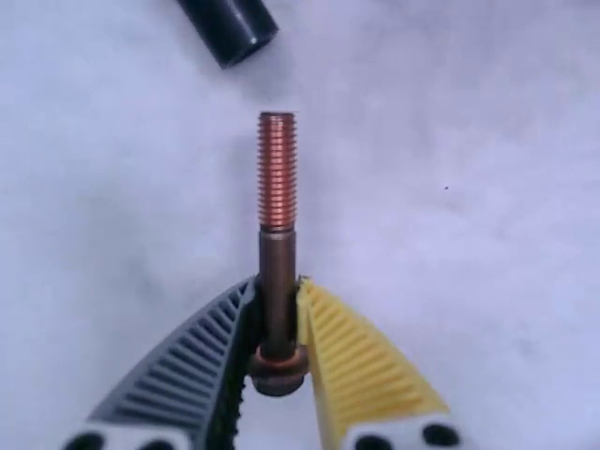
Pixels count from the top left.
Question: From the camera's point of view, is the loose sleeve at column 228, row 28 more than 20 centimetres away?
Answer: no

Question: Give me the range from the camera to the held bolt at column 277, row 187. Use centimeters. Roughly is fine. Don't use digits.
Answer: eleven centimetres

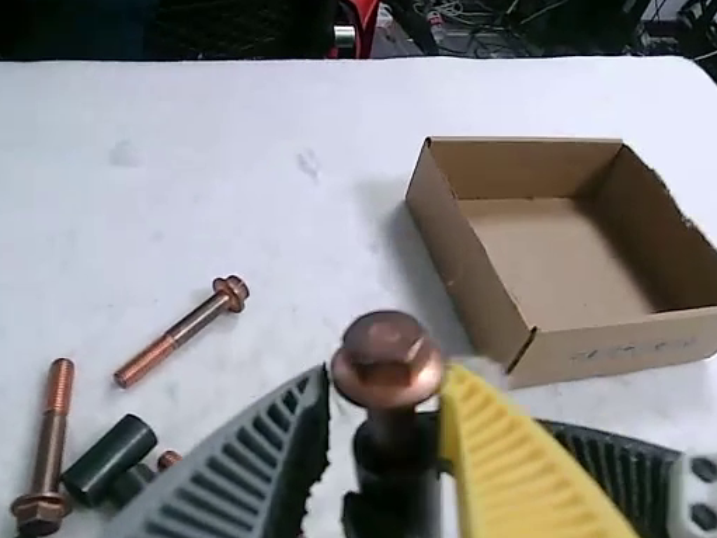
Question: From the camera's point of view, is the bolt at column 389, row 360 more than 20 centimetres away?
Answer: no

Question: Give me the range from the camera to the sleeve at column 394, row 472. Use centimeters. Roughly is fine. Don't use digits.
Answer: twelve centimetres

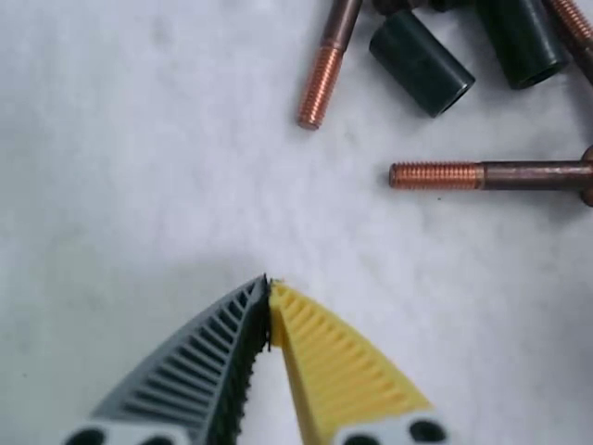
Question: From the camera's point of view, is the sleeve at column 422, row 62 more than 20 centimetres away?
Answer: no

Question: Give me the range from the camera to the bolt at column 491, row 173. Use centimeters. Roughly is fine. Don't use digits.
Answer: thirteen centimetres

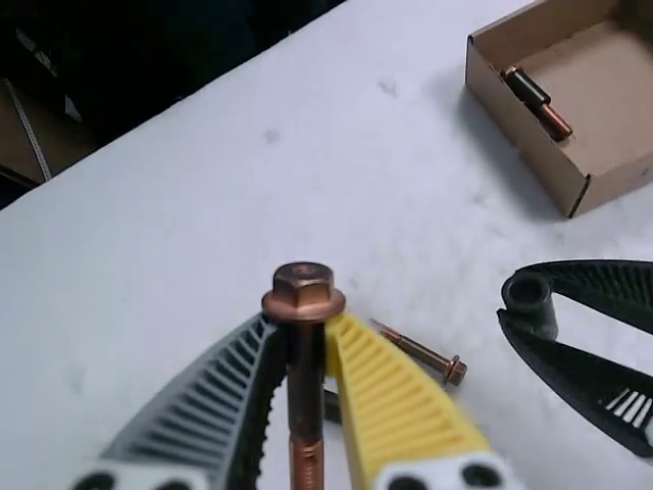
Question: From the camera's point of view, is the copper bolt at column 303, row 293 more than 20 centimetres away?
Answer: no

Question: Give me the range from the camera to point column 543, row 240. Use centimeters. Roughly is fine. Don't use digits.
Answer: thirty centimetres

